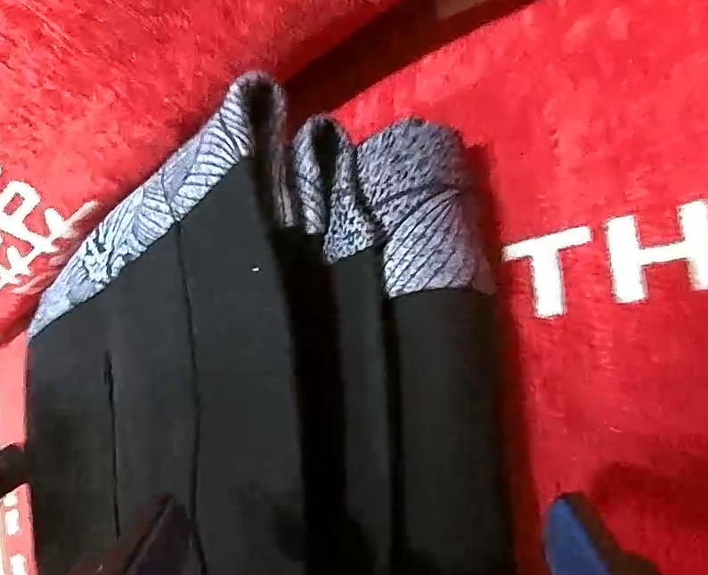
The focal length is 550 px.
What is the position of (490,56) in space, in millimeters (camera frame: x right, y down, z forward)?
(45, -78, 169)

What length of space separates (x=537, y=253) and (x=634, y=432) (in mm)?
56

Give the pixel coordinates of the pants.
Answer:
(272, 463)

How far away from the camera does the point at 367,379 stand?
13.8cm

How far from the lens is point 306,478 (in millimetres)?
132

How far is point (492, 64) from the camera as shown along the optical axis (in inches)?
6.60

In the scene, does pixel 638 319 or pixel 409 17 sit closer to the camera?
pixel 638 319

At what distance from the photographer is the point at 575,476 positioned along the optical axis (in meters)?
0.13

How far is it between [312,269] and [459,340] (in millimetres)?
46

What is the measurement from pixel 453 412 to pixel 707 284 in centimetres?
7.1

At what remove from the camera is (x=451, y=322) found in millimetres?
132

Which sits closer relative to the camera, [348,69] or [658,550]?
[658,550]

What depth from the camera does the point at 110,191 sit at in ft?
0.81

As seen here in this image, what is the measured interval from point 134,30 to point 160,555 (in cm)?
16.9

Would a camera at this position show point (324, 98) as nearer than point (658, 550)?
No

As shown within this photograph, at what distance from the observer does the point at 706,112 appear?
118 millimetres

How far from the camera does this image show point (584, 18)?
0.479 ft

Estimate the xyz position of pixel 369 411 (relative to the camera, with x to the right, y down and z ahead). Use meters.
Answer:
(0.004, 0.031, 0.136)
